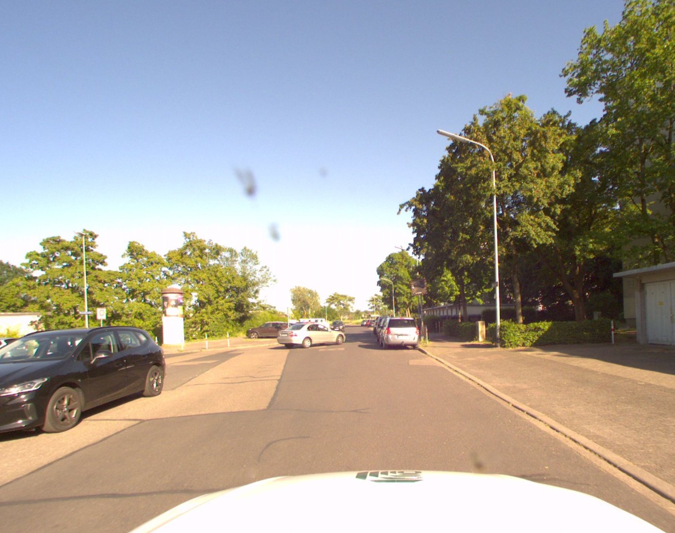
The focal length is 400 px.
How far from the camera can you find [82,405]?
6.78 meters

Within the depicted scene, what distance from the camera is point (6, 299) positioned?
81.8 meters

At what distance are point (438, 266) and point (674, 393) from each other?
974 inches

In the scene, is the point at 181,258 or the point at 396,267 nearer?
the point at 181,258

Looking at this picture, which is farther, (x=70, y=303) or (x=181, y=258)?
(x=181, y=258)

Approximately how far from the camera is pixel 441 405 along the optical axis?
20.0 feet

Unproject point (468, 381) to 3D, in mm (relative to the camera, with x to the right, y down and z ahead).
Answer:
(2863, 2461, 8270)

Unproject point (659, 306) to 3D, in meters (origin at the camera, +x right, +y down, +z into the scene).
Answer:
(11.67, 1.36, 13.30)

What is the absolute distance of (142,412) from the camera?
22.9 feet

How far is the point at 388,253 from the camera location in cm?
7670

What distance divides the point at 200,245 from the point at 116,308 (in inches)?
342

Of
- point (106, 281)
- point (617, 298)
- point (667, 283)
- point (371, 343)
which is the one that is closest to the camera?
point (667, 283)

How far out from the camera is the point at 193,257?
38780 mm

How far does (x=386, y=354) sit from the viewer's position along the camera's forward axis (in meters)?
14.8

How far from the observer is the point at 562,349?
12353 mm

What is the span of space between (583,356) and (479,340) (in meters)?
7.75

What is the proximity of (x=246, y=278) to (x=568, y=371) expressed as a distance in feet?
130

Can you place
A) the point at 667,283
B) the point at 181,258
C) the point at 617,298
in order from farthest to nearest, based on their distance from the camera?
the point at 617,298
the point at 181,258
the point at 667,283

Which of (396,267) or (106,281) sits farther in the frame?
(396,267)

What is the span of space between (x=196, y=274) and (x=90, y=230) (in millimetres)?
8437

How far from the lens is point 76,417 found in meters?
6.56

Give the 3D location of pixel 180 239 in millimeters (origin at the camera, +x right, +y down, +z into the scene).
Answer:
(-13960, -2206, 39043)

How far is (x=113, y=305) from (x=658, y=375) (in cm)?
3515
